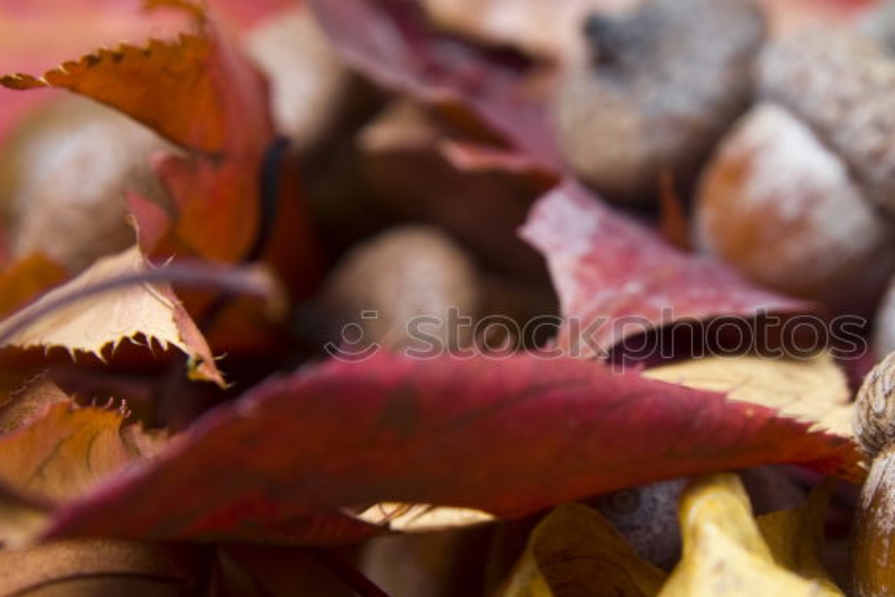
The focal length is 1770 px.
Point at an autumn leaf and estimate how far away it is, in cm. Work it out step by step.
Pixel: (432, 449)
Opposite edges: (56, 513), (852, 443)
Size in the image = √((852 − 56)² + (513 − 443)²) = 799 px
Actual size ≈ 3.2 cm
Distance from the camera = focal length × actual size ÷ size in the image = 1770 × 3.2 ÷ 799 = 7.1 cm
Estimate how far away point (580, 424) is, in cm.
7.2
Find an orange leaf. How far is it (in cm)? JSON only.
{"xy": [190, 120], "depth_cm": 9.1}
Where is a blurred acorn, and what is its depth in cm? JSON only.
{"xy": [658, 86], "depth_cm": 10.8}
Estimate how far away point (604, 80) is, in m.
0.110
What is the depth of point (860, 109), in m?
0.102
